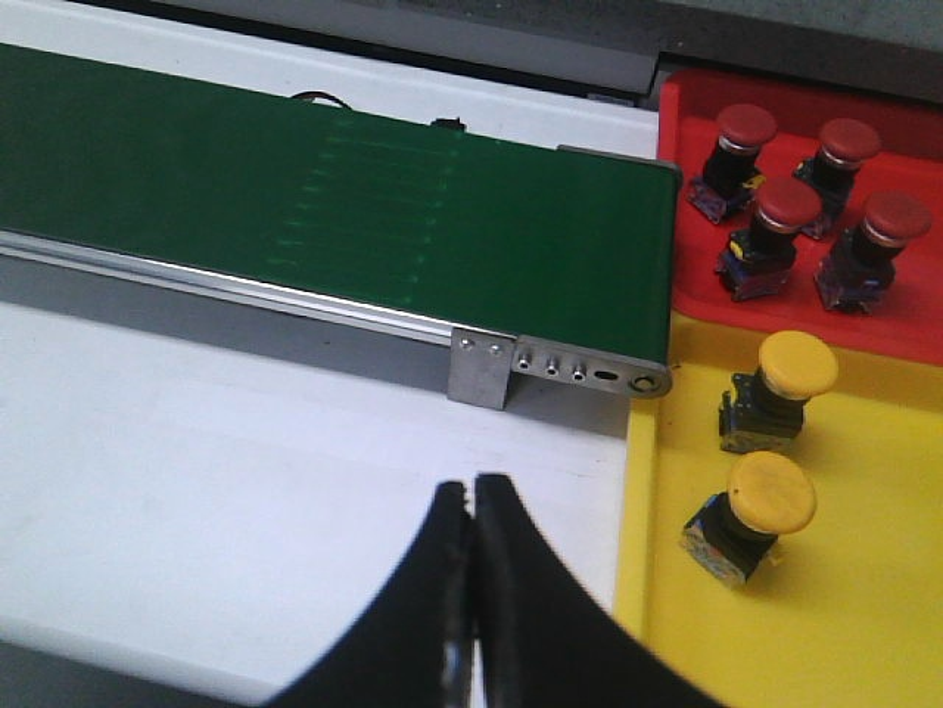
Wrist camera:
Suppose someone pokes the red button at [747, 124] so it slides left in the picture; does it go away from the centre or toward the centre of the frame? Toward the centre.
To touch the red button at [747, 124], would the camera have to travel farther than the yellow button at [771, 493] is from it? Yes.
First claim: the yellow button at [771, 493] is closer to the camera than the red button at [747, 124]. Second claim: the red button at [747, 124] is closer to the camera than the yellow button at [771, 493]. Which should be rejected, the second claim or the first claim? The second claim.
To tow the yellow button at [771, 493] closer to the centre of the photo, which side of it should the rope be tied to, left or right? Left.
